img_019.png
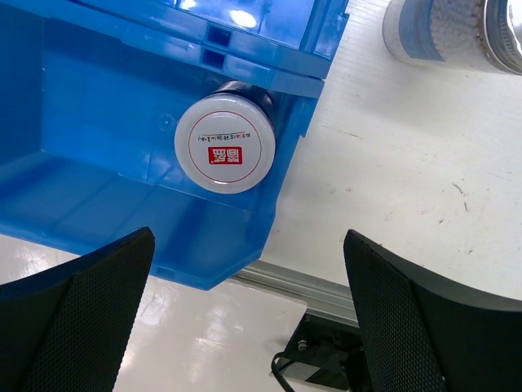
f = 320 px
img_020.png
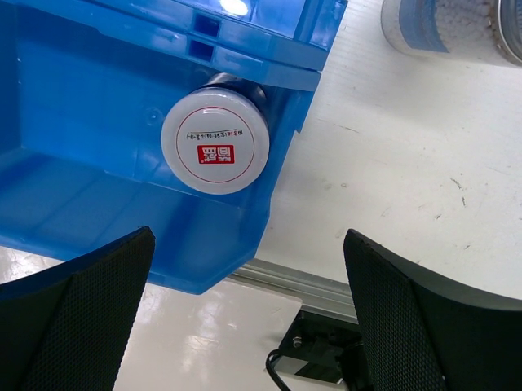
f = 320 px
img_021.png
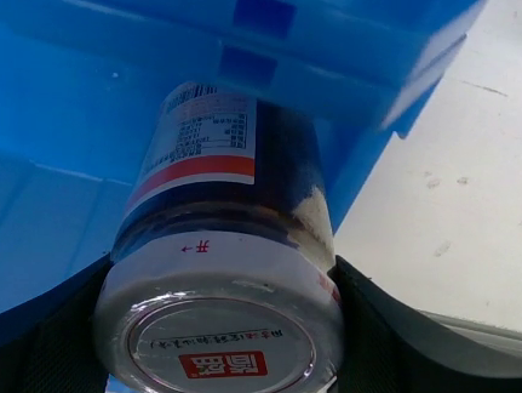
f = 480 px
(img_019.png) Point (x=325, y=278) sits 349 millimeters from the camera.
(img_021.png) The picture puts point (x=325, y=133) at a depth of 199 millimeters.
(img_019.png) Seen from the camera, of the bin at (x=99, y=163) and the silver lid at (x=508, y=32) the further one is the bin.
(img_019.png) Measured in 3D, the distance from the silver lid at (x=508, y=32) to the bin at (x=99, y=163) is 309 millimeters.
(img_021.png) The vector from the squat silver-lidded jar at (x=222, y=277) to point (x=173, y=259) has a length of 11 millimeters.
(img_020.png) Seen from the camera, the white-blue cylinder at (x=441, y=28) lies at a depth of 154 millimeters.
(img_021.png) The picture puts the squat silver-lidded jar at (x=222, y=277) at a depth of 96 millimeters.
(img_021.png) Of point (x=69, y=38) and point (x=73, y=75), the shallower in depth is point (x=69, y=38).
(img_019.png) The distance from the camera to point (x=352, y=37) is 249 millimeters.
